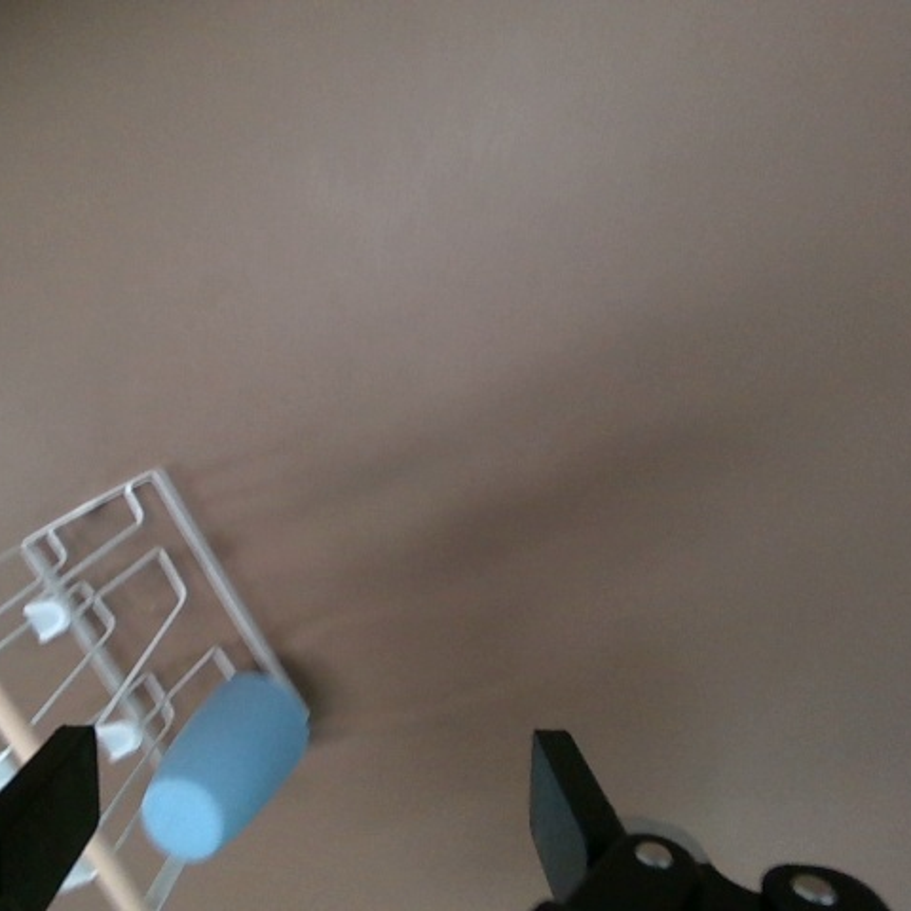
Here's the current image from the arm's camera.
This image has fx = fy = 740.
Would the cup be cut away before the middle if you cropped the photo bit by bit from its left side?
yes
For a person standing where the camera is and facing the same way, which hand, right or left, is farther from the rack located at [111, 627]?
right
